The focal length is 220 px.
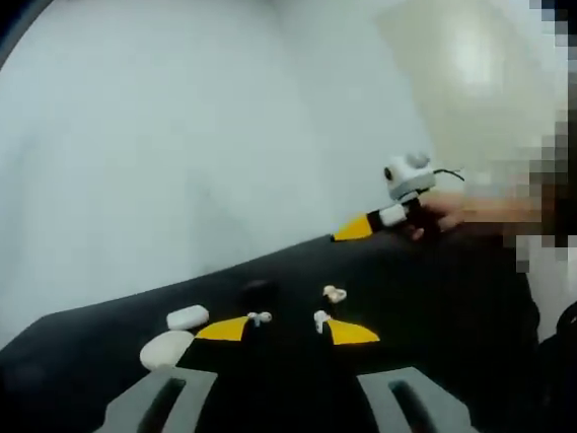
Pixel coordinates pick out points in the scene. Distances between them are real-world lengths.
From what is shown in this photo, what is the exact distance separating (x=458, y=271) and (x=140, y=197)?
0.713 m

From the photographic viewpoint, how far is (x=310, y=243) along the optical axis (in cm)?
74.8

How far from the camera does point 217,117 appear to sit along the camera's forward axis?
68.2 centimetres

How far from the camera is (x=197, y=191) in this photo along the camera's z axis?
61.7 cm

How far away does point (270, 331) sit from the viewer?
0.613 feet

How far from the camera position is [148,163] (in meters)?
0.525

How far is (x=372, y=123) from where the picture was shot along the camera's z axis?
0.728 meters

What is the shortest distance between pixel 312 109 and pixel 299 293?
0.890 meters

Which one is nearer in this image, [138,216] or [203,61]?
[138,216]

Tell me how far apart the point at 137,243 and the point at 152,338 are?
38.2 centimetres

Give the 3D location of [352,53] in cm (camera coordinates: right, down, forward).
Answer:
(26.9, -69.3, 68.5)

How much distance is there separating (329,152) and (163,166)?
26.52 inches

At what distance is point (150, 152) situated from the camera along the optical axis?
20.87 inches

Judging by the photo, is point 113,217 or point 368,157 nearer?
point 113,217

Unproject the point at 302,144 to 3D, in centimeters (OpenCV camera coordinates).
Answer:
(6.3, -32.0, 91.6)

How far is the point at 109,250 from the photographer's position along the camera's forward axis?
0.423 meters

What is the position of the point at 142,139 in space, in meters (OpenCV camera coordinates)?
(-0.445, -0.238, 0.514)

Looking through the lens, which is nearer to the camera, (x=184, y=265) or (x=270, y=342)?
(x=270, y=342)

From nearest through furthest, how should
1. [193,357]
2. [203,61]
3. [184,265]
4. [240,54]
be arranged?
[193,357] < [184,265] < [203,61] < [240,54]

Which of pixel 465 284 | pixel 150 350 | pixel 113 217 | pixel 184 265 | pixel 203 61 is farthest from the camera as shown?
pixel 203 61

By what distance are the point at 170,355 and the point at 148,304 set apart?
0.287 meters

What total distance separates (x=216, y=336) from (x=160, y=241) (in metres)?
0.550

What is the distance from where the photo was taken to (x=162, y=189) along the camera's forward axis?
0.549 metres
